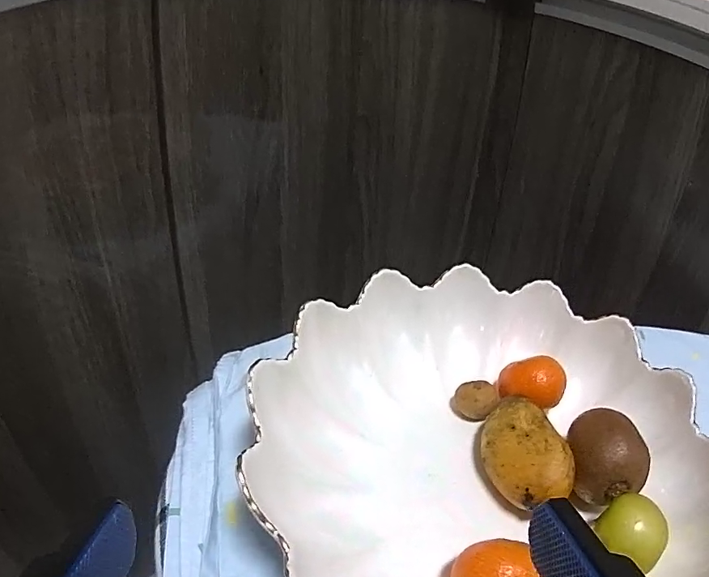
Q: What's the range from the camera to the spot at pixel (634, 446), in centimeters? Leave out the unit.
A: 24
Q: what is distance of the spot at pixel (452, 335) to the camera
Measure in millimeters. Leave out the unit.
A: 343
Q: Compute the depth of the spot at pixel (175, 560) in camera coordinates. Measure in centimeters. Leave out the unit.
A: 22
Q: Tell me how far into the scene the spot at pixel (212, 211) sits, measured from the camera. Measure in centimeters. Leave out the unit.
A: 39
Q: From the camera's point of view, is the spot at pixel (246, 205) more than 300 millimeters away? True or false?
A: True
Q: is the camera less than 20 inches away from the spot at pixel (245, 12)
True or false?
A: True
